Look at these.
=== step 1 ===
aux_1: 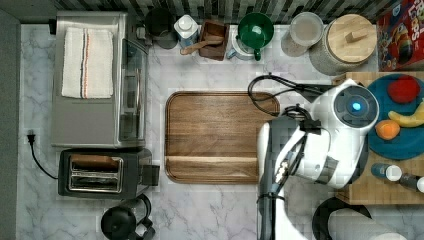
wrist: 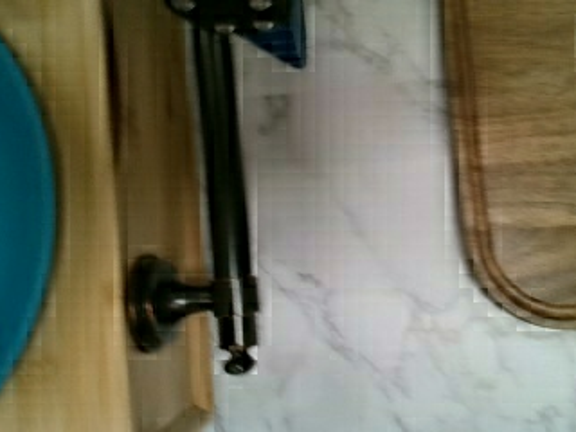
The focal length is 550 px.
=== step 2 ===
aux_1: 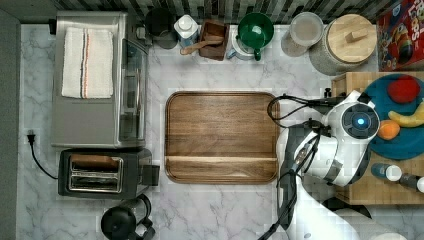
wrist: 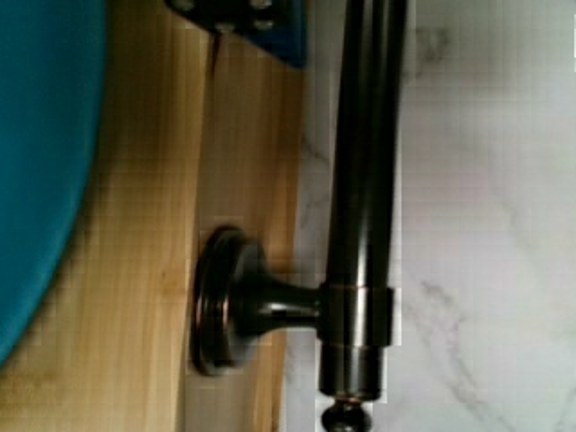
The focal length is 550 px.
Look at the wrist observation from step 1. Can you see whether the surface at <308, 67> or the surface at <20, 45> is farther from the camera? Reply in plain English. Between the surface at <308, 67> and the surface at <20, 45>, the greater distance from the camera belongs to the surface at <308, 67>.
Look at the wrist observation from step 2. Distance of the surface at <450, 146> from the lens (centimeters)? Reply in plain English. By my estimate, the surface at <450, 146> is 26.1 cm from the camera.
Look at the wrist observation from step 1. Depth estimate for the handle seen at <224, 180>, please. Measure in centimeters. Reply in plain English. The camera depth at the handle seen at <224, 180> is 29.6 cm.
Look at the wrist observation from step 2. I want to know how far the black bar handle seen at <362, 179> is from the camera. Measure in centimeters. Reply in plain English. From the lens, the black bar handle seen at <362, 179> is about 18.0 cm away.
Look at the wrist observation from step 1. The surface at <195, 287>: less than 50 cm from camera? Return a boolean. True
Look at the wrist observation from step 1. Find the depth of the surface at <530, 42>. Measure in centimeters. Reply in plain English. In camera coordinates, the surface at <530, 42> has a depth of 34.7 cm.
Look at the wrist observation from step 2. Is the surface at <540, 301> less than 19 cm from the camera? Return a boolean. False
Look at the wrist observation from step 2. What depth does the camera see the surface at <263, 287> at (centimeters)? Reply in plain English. The distance between the camera and the surface at <263, 287> comes out to 18.3 cm.
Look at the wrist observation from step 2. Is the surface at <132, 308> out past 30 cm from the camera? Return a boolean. False
